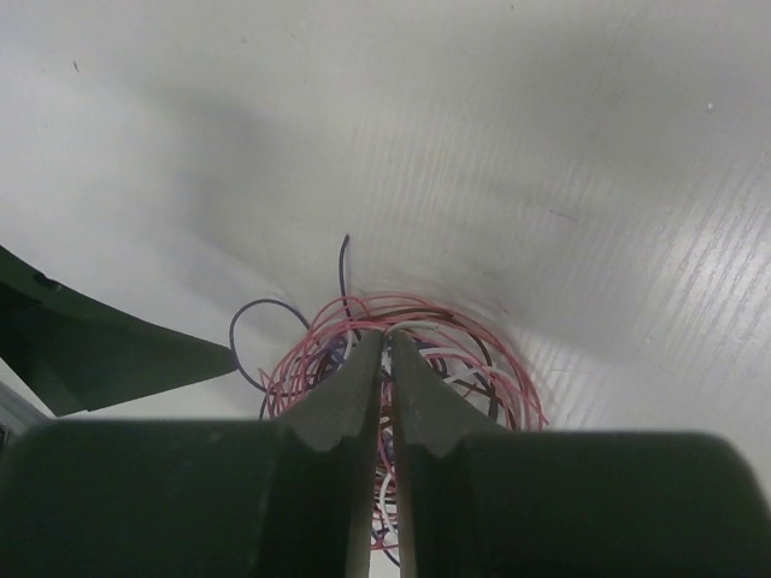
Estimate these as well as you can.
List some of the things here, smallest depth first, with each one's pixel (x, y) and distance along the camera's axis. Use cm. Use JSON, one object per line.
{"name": "black triangular object", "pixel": [75, 351], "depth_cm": 18.3}
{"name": "tangled red wire bundle", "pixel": [472, 360], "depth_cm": 20.1}

